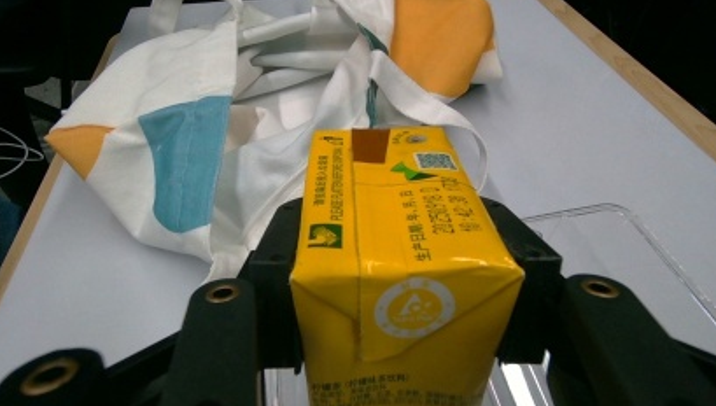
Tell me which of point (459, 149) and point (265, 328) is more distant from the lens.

Point (459, 149)

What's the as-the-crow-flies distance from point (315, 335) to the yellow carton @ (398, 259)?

2.2 cm

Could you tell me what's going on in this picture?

A black gripper is holding a yellow drink carton with Chinese writing and a small QR code on it. Behind it lies a white cloth bag with orange and teal patches, and a clear plastic container sits partly hidden beneath the gripper.

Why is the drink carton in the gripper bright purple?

The carton isn't purple; it's yellow.

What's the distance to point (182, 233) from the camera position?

20.4 cm

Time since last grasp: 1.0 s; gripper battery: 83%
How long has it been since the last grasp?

It has been 1.0 s since the last grasp.

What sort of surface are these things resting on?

A pale tabletop with wood-coloured edges

